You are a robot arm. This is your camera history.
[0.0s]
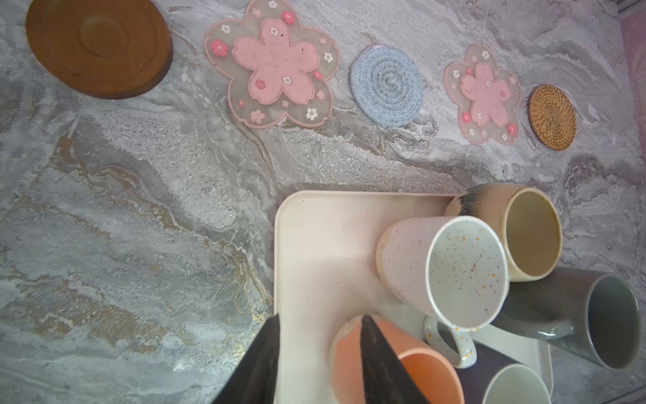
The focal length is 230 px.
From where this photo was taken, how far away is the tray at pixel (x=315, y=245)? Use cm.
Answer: The camera is 25 centimetres from the tray at pixel (x=315, y=245).
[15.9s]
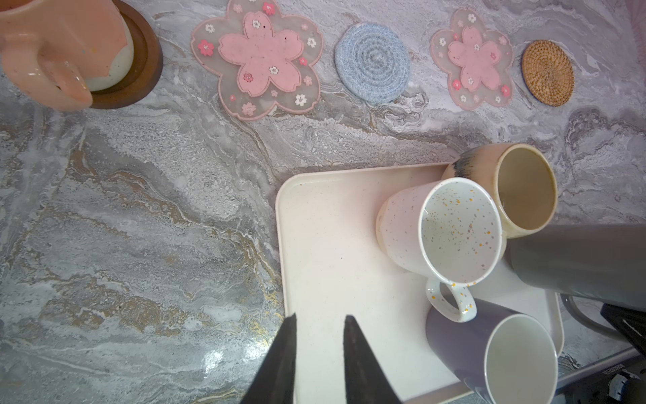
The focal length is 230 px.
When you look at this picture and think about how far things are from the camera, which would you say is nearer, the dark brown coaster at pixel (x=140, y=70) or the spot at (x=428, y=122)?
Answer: Pretty sure it's the dark brown coaster at pixel (x=140, y=70).
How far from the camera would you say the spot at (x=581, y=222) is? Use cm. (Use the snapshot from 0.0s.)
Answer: About 39 centimetres from the camera.
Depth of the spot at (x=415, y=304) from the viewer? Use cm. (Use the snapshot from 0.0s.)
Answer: 20 centimetres from the camera.
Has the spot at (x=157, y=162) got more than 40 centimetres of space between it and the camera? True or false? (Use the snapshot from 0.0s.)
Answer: False
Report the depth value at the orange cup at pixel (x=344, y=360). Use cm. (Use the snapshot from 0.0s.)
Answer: It's 20 centimetres away.
